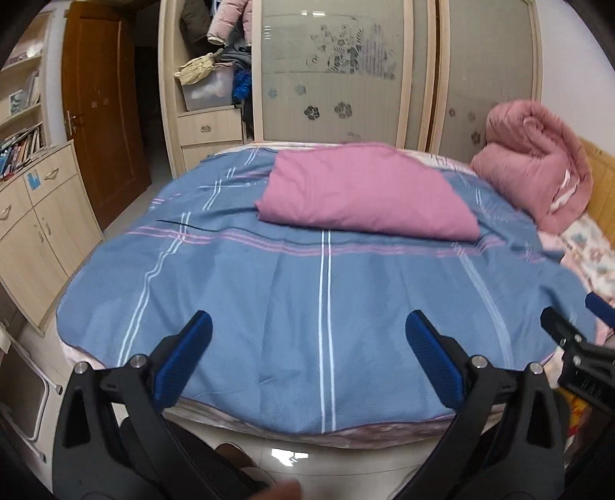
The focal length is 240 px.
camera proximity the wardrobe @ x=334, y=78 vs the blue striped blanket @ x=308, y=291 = blue striped blanket
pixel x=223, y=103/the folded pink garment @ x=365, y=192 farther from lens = pixel x=223, y=103
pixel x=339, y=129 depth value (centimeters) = 116.2
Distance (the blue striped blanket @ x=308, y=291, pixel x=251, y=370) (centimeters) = 14.6
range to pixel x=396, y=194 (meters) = 0.511
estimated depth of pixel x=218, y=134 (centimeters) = 122.8
